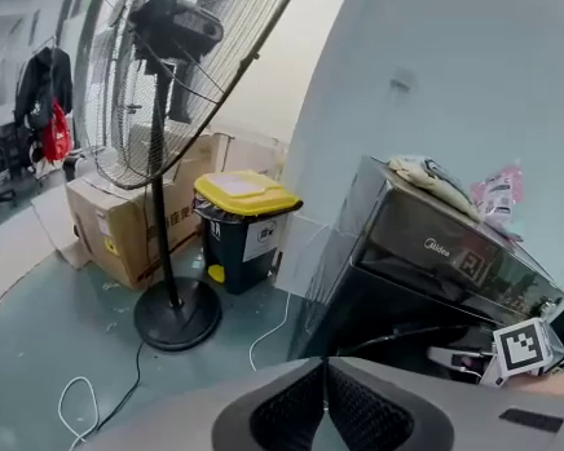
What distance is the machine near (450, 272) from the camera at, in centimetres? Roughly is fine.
23cm
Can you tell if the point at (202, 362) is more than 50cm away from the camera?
Yes
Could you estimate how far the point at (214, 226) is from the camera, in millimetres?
913mm
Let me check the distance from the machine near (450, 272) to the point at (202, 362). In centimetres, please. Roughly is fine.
91cm
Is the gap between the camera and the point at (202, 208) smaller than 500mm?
No
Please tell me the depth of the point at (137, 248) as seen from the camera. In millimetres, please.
865mm
